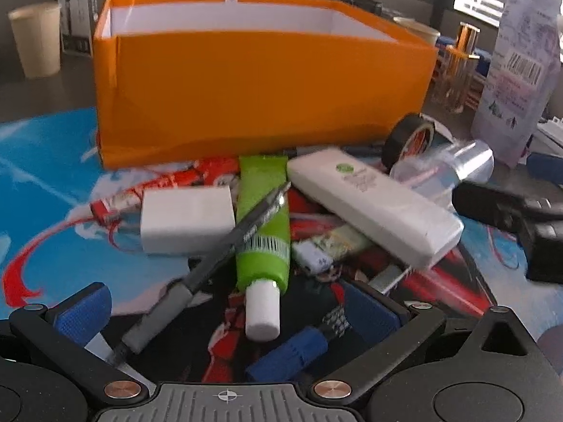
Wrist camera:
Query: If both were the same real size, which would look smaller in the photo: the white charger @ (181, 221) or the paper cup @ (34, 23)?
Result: the paper cup
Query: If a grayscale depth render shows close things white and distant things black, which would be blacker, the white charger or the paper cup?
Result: the paper cup
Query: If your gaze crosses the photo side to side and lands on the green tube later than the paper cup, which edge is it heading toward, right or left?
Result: right
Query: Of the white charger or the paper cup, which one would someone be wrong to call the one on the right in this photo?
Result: the paper cup
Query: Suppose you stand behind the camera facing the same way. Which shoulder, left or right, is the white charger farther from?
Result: right
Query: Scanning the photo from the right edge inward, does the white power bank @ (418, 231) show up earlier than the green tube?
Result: yes
